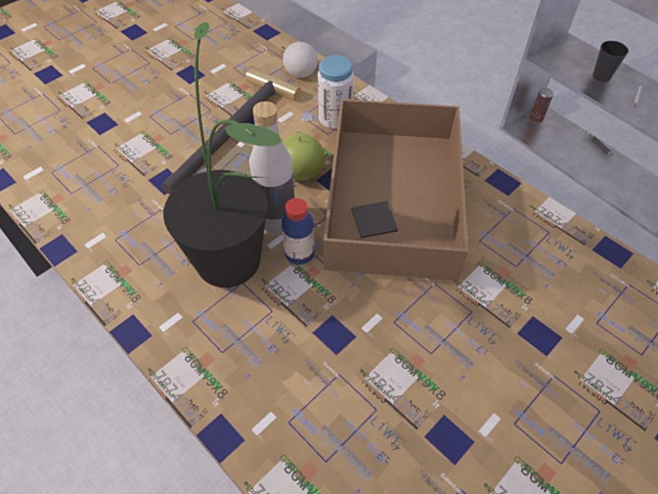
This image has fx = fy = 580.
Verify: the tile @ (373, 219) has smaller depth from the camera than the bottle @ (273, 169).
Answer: no
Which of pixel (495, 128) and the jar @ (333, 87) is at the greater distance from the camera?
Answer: pixel (495, 128)
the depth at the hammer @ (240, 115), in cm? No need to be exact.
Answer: 103 cm
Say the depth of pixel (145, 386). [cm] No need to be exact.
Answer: 162 cm
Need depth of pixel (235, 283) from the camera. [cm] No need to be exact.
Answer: 84 cm
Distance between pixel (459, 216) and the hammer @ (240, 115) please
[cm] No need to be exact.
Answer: 43 cm
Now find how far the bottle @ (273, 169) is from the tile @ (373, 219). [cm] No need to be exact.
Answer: 20 cm
